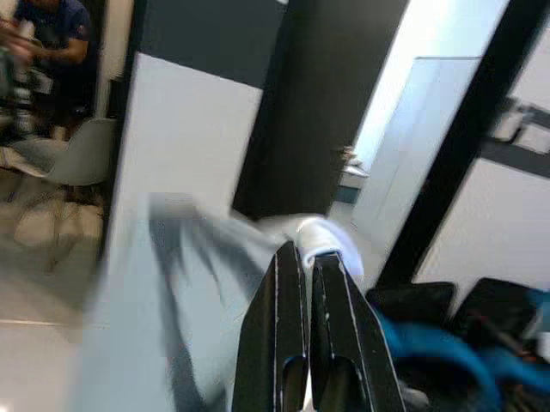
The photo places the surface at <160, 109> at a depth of 36 in.
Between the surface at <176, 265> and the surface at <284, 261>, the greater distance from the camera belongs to the surface at <176, 265>.
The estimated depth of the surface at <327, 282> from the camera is 3 in.
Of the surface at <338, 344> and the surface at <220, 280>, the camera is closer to the surface at <338, 344>.
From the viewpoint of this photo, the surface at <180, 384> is 5 in away.
